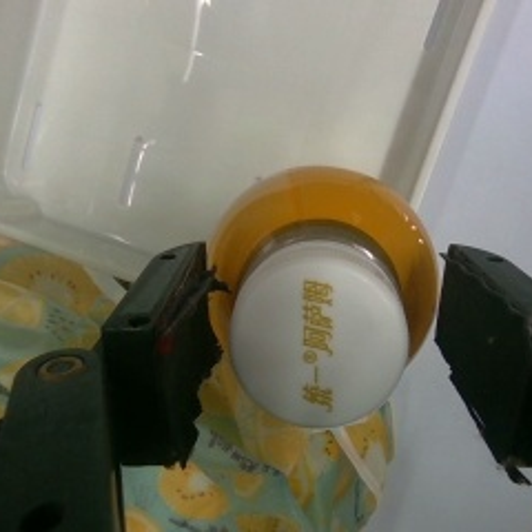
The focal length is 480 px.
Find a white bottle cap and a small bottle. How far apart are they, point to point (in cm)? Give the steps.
White bottle cap: pixel (318, 329), depth ≈ 8.7 cm
Small bottle: pixel (322, 253), depth ≈ 8.4 cm
Difference in the image plane ≈ 1.4 cm
Depth difference = 8.7 − 8.4 = 0.3 cm
Distance = √(difference in the image plane² + depth difference²) = √(1.4² + 0.3²) = 1.4 cm
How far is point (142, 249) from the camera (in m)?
0.247
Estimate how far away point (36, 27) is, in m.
0.229
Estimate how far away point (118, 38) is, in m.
0.232
